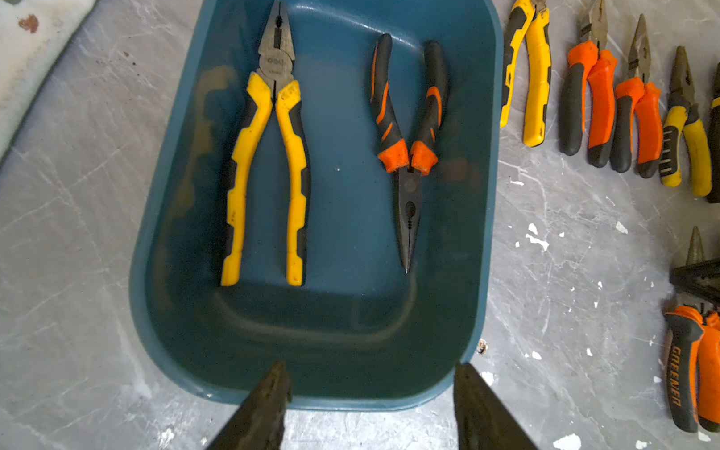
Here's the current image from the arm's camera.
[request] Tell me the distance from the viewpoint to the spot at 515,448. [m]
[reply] ~0.064 m.
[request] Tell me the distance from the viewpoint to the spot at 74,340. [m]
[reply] ~0.170 m.
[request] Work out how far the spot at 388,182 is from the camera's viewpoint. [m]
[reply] ~0.219 m.
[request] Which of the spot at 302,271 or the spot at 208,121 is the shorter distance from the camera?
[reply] The spot at 208,121.
